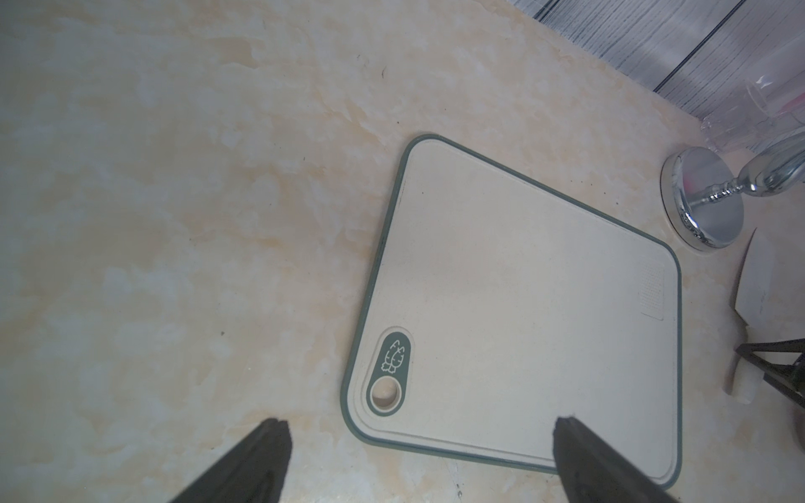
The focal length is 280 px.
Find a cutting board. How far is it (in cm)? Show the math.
Position in the image: (521, 315)
Endpoints: (504, 464), (548, 188)
Size in the image = sqrt((548 - 504)**2 + (464 - 188)**2) = 279 px
Real size ~ 28.0 cm
Distance from the camera = focal length * real size / size in the image = 280 * 28.0 / 279 = 28.1 cm
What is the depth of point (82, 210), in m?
0.20
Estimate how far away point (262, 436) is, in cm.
8.1
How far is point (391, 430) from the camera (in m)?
0.24
